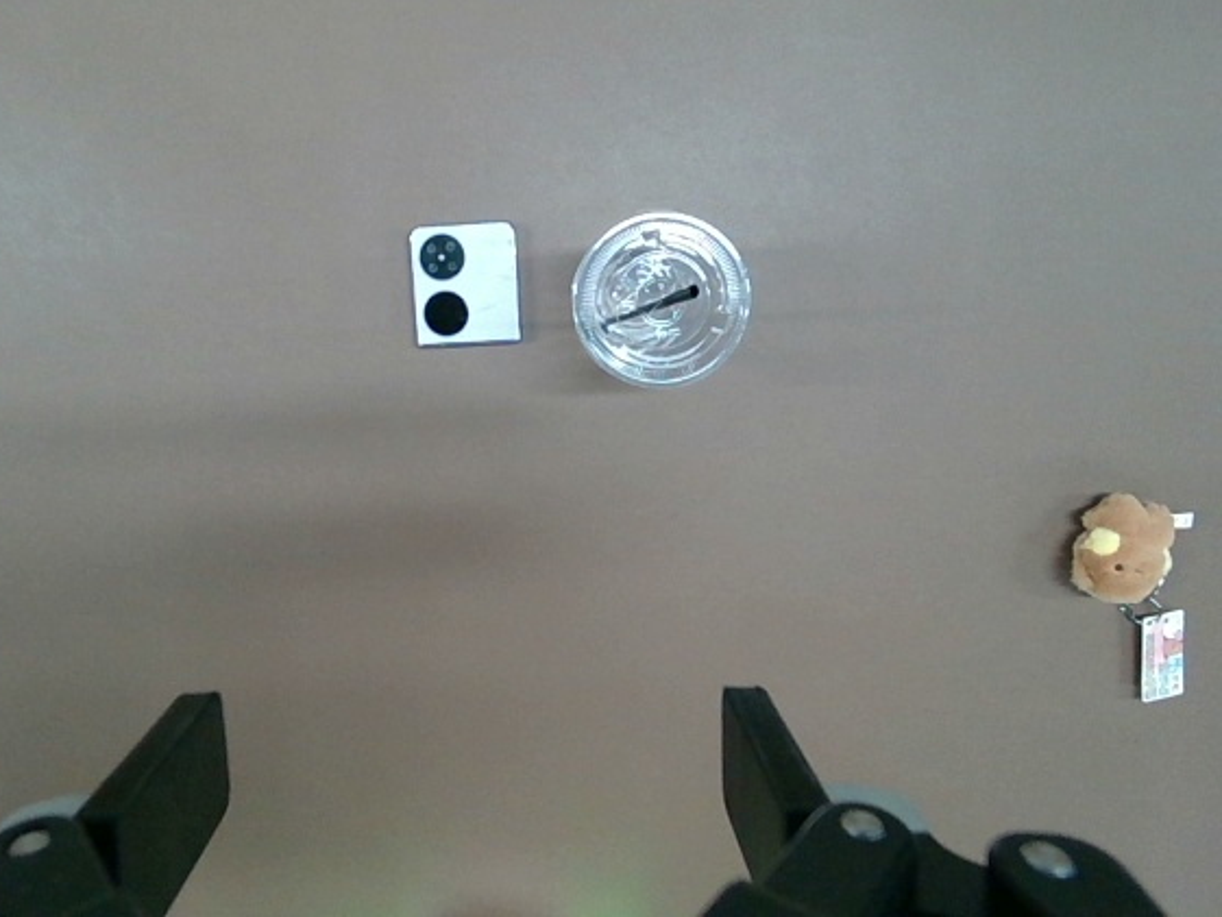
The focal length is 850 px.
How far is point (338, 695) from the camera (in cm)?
66.4
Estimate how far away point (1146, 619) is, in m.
0.624
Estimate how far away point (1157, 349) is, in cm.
59.6
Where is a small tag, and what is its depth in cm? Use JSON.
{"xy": [1162, 632], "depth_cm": 62.6}
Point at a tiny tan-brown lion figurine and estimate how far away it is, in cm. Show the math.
Pixel: (1122, 558)
Opposite edges: (1107, 599), (1140, 502)
Span in pixels = √((1140 − 1107)² + (599 − 502)²) = 102 px
Actual span ≈ 7.2 cm
Distance from the camera = focal length × actual span / span in pixels = 850 × 7.2 / 102 = 60.0 cm
